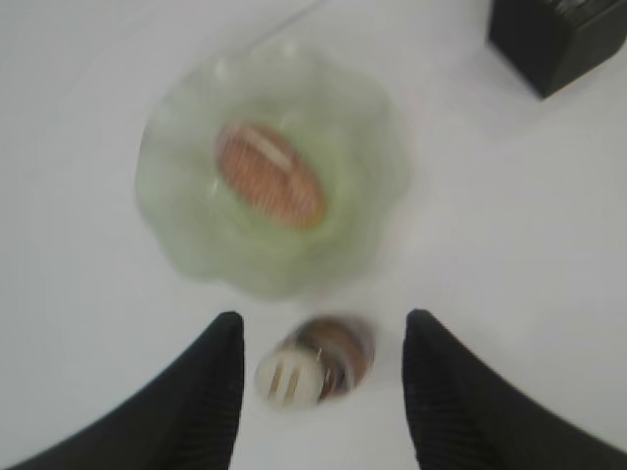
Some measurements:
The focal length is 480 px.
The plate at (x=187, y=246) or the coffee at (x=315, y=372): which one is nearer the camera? coffee
